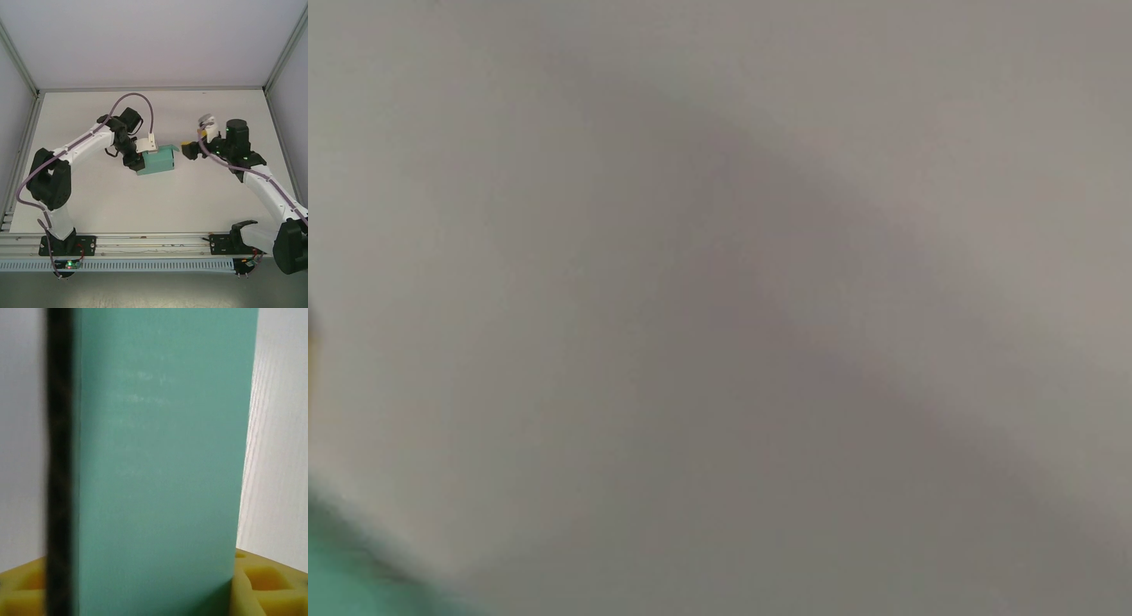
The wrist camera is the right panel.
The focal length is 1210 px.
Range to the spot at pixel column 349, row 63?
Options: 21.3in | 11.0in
21.3in
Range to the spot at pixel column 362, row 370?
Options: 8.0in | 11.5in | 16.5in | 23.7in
16.5in
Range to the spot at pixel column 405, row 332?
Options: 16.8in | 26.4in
16.8in
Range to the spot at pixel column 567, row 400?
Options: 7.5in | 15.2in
15.2in
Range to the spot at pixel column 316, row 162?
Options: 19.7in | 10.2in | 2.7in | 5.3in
19.7in
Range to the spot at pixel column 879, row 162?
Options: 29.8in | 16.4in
16.4in
